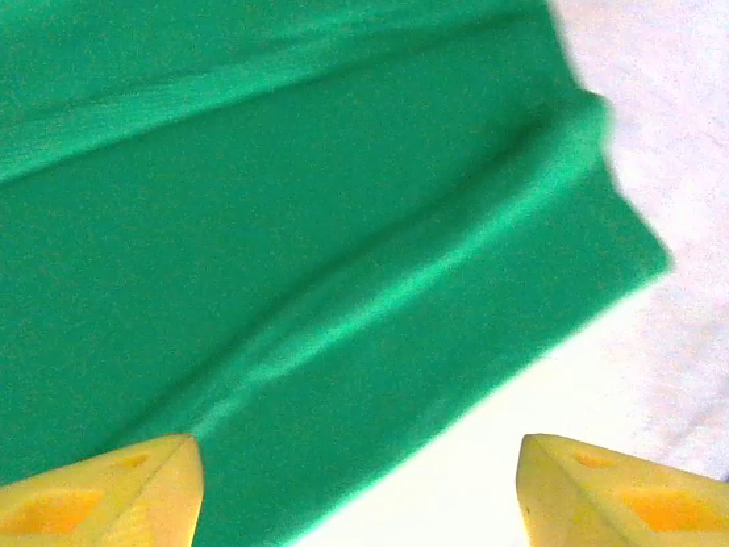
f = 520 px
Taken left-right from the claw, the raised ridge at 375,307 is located 0.7 cm right.
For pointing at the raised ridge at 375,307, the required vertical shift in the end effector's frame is down.
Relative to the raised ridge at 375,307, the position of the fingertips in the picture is lower.
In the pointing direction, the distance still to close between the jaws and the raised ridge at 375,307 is 9.2 cm.
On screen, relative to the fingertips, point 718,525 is lower.
